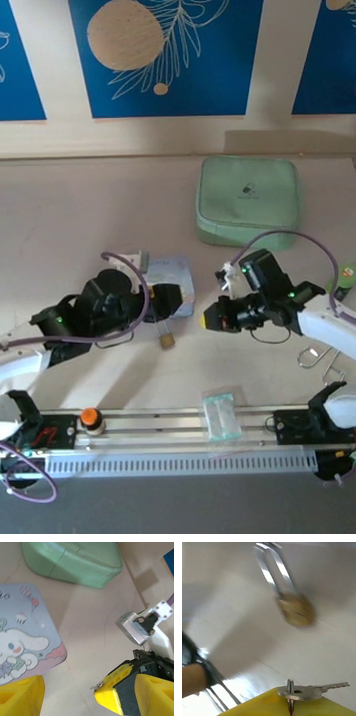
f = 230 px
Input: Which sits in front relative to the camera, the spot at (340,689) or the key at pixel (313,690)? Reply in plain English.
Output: The key at pixel (313,690) is nearer the lens.
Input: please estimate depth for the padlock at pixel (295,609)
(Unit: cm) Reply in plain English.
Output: Roughly 18.3 cm.
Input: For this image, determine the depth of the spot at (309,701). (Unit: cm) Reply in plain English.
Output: 8.0 cm.
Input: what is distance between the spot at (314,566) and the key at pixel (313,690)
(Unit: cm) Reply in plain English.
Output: 12.2 cm or so.
